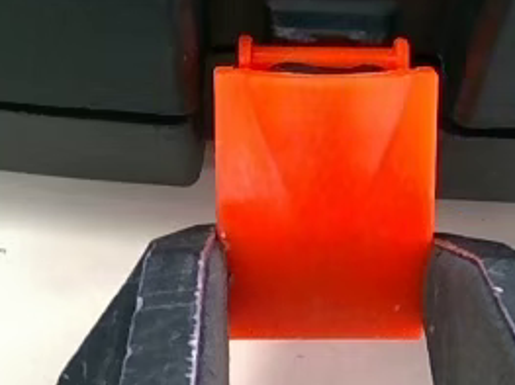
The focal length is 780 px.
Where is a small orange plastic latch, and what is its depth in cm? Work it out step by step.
Pixel: (326, 194)
Edges: (326, 73), (326, 339)
Span in pixels = 339 - 73 = 266 px
Real span ≈ 3.5 cm
Depth = focal length * real span / span in pixels = 780 * 3.5 / 266 = 10.3 cm
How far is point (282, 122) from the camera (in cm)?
9.5
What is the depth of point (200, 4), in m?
0.098
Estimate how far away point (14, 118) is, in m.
0.114
